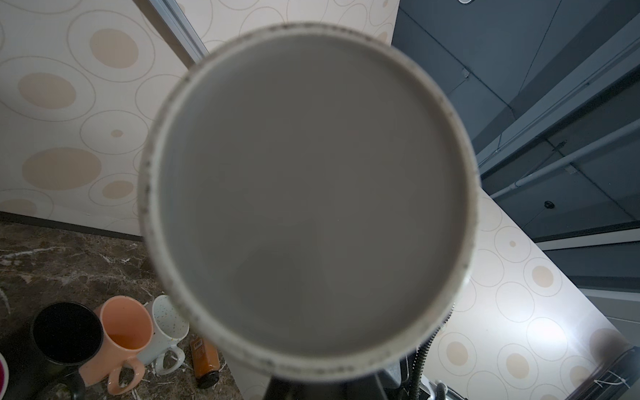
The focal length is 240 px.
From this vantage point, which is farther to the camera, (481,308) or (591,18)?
(591,18)

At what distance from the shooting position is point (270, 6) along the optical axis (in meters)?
0.457

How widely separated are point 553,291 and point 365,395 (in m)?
0.953

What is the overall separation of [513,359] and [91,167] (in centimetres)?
112.4

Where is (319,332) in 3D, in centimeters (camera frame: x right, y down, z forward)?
(0.0, 3.0, 5.9)

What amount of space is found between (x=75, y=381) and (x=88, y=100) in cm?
38.2

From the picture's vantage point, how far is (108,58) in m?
0.372

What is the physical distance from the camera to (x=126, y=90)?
420 mm

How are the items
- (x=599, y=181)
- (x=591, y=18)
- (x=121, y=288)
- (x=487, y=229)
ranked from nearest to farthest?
(x=121, y=288) < (x=487, y=229) < (x=591, y=18) < (x=599, y=181)

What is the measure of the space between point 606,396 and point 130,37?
125.2 cm

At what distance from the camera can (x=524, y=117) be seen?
2243 mm

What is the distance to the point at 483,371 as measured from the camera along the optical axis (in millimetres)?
680

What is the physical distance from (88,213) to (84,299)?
0.672ft

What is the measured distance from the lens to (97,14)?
0.329 m

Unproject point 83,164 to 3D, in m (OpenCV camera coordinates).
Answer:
(-0.458, -0.064, 0.473)

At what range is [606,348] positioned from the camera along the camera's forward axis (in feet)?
2.171

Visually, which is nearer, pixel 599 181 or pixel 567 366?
pixel 567 366

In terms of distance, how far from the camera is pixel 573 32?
180.2 centimetres

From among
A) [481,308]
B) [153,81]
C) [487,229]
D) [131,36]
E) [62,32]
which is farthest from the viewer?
[487,229]

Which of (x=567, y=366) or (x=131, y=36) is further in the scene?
(x=567, y=366)

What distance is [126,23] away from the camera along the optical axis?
0.353 m

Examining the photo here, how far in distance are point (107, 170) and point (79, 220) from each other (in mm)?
149

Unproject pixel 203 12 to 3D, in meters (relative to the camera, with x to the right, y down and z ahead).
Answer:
(-0.192, -0.288, 0.398)
